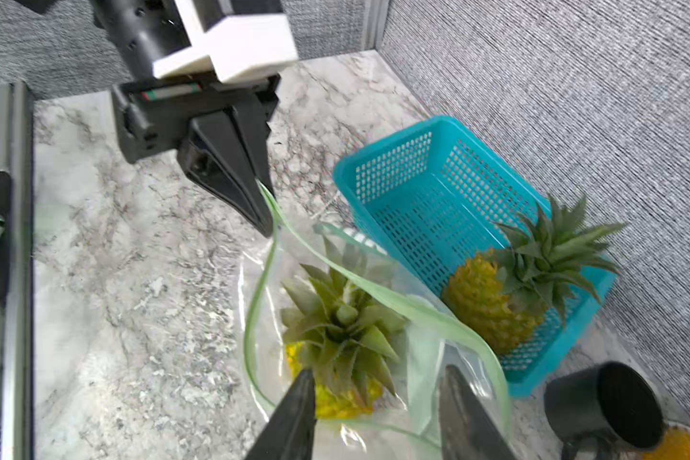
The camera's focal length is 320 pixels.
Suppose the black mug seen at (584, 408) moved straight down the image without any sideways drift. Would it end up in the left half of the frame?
no
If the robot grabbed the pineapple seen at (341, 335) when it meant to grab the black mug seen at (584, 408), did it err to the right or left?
left
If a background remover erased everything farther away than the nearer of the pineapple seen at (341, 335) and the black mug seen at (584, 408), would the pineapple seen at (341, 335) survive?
yes
